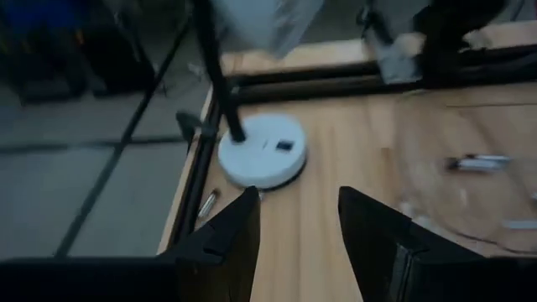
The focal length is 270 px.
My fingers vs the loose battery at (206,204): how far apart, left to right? It comes to 9.4 cm left.
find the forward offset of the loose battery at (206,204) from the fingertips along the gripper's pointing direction It's 21.6 cm.
